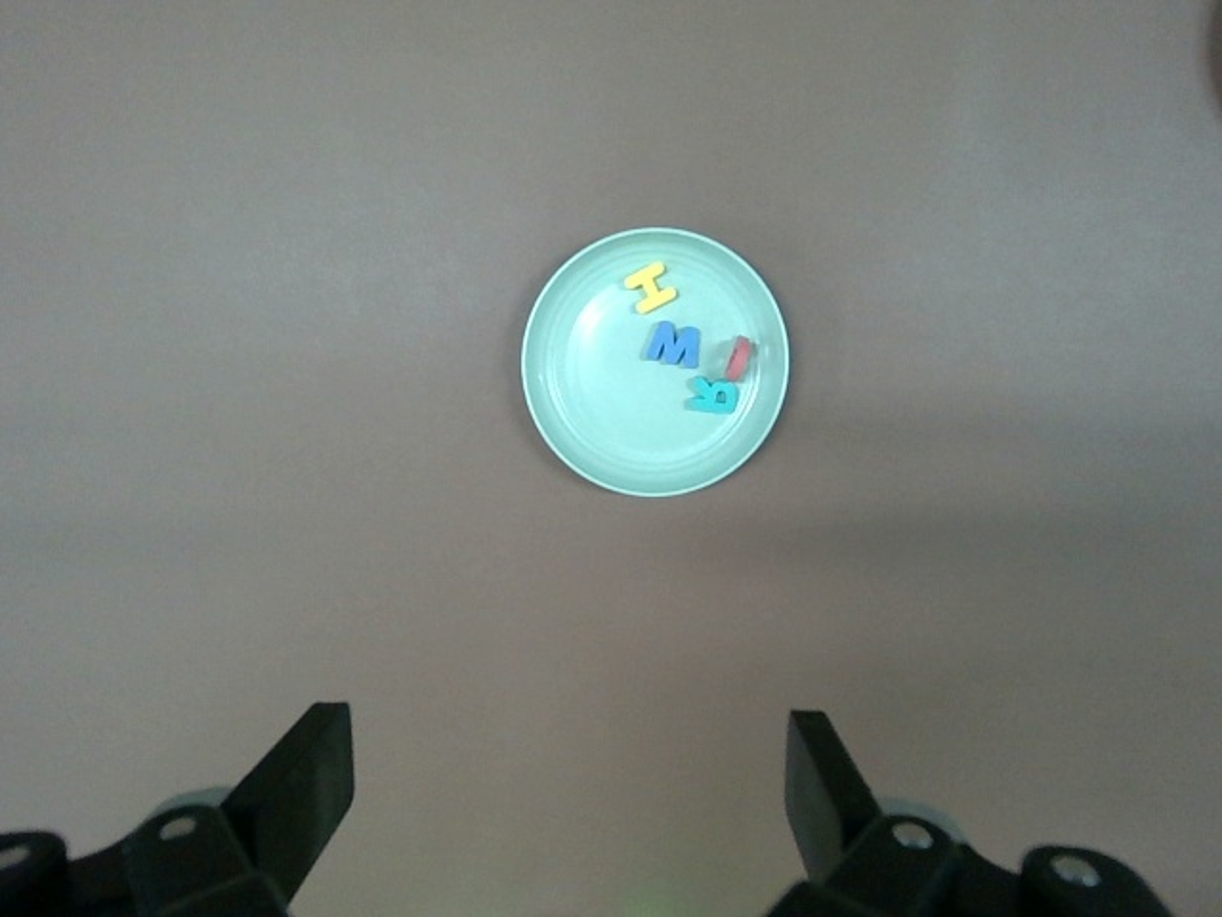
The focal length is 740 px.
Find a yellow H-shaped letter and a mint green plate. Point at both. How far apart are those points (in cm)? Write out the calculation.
Yellow H-shaped letter: pixel (646, 277), depth ≈ 56.1 cm
Mint green plate: pixel (613, 411), depth ≈ 58.3 cm
Offset across the image ≈ 10.3 cm
Depth offset = 58.3 − 56.1 = 2.2 cm
Straight-line distance = √(offset across the image² + depth offset²) = √(10.3² + 2.2²) = 10.5 cm
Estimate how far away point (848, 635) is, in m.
0.617
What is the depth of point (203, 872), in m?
0.101
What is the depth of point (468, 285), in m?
0.571
